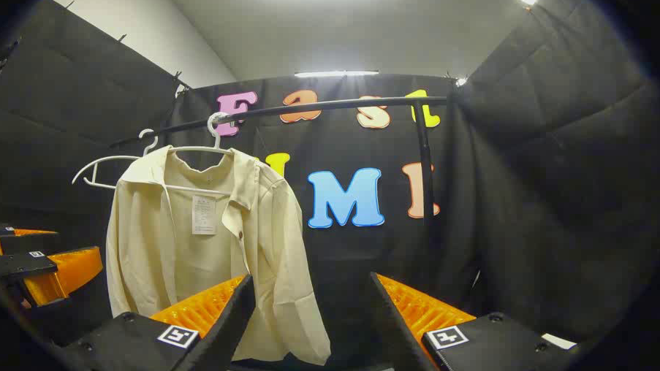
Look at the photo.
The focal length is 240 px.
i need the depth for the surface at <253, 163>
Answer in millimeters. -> 472
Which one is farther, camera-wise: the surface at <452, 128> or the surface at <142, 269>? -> surface at <452, 128>
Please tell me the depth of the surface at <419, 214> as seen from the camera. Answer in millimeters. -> 1022
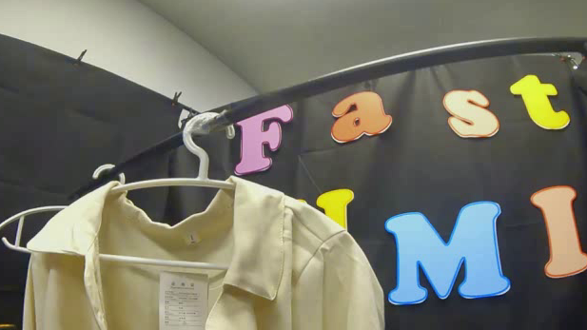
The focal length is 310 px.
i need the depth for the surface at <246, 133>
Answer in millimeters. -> 1277
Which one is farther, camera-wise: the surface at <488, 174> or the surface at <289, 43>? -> surface at <289, 43>
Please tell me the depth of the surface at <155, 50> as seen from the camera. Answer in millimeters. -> 2172
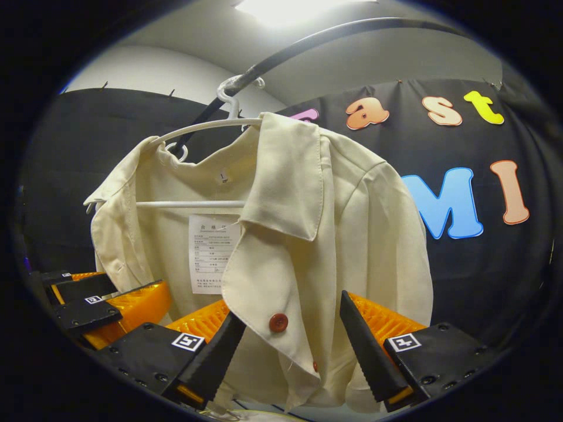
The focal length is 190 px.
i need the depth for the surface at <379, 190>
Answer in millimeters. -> 155
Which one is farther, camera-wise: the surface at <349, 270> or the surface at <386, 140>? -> surface at <386, 140>
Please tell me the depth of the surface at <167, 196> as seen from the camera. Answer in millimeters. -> 178
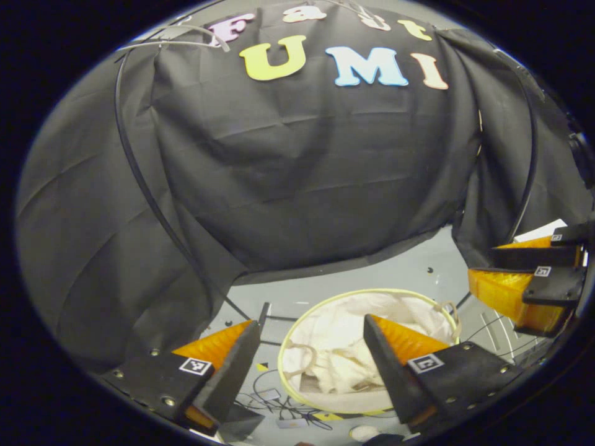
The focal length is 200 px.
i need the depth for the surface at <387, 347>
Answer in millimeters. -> 86
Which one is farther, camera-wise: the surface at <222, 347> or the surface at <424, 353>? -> surface at <222, 347>
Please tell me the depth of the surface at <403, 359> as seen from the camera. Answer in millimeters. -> 70
